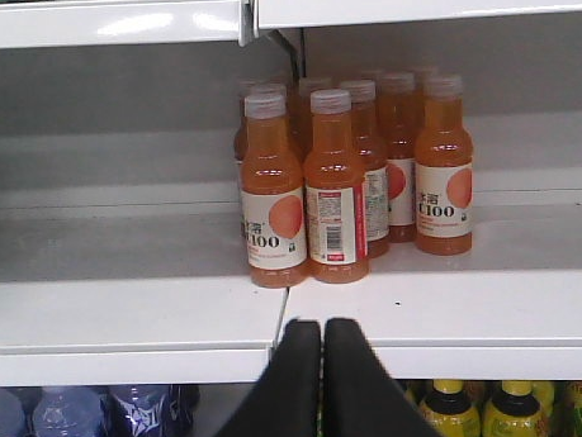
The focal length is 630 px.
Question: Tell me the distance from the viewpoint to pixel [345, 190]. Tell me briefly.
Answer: In this image, the depth of pixel [345, 190] is roughly 61.9cm.

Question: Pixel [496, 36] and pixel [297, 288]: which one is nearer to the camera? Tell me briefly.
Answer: The nearer to the camera, of pixel [496, 36] and pixel [297, 288], is pixel [297, 288].

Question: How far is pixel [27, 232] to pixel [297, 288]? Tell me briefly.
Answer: Measured in 3D, the distance from pixel [27, 232] to pixel [297, 288] is 41.9cm.

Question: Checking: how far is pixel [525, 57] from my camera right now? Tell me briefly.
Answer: The z-distance from the camera to pixel [525, 57] is 77.6cm.

